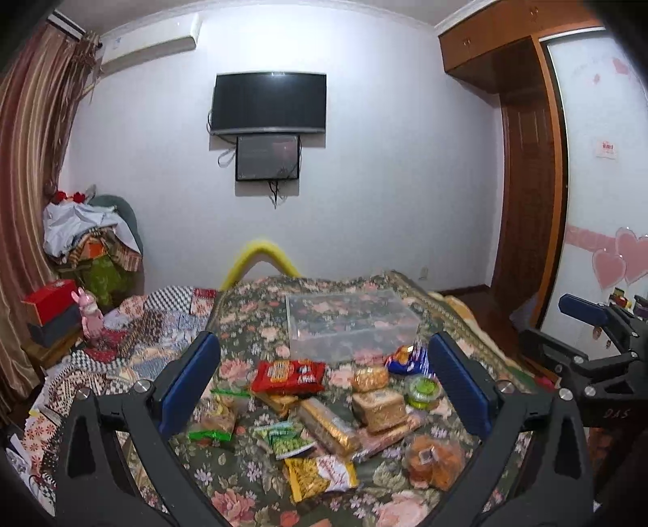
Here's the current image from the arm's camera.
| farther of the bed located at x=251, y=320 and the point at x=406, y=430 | bed located at x=251, y=320 |
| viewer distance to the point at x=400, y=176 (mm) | 1664 |
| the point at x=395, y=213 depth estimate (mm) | 1733 |
